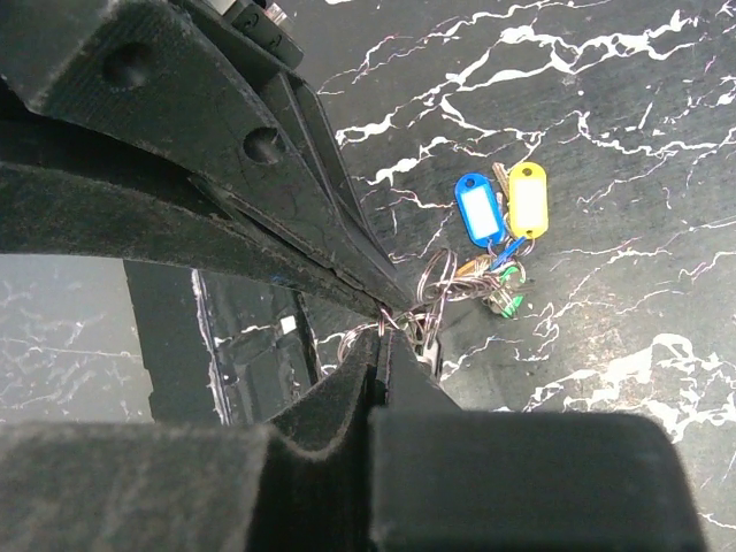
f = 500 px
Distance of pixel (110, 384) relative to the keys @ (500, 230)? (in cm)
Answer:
29.3 centimeters
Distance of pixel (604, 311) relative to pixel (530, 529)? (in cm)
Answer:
28.1 centimeters
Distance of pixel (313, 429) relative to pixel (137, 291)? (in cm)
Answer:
33.6 centimeters
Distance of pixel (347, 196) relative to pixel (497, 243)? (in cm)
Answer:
16.5 centimeters
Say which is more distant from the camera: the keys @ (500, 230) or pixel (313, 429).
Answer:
the keys @ (500, 230)
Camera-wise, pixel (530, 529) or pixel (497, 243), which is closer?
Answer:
pixel (530, 529)
